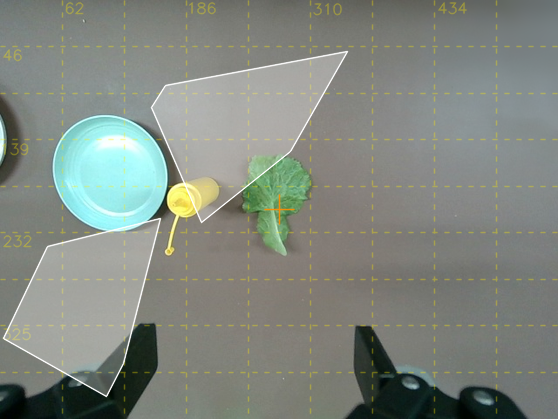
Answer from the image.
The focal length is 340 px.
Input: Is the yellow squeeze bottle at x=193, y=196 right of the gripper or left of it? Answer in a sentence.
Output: The lateral correction needed for the yellow squeeze bottle at x=193, y=196 is to the left.
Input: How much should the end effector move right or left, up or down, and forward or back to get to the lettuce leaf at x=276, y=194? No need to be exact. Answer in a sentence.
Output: Reaching the lettuce leaf at x=276, y=194 means the fingers travel 8 mm right, 40 mm up and 420 mm forward.
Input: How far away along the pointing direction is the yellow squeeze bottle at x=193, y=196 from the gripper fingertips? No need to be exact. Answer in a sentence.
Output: Measured along the approach axis, the fingertips are short of the yellow squeeze bottle at x=193, y=196 by 298 mm.
